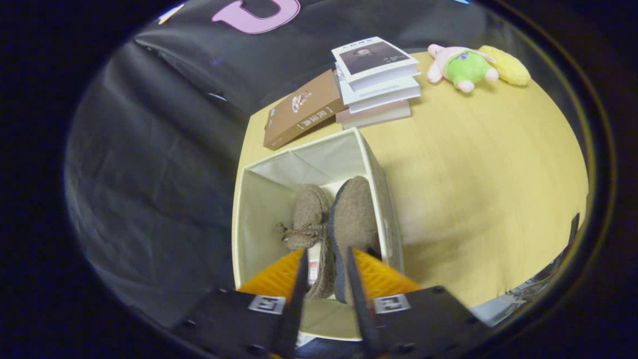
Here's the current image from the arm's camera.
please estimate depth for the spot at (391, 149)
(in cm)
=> About 35 cm.
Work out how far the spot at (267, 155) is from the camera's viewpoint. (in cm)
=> About 56 cm.
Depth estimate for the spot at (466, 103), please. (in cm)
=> About 28 cm.
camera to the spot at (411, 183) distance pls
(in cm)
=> About 30 cm.
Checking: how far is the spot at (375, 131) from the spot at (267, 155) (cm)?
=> About 34 cm.
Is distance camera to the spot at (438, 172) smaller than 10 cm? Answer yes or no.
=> No.
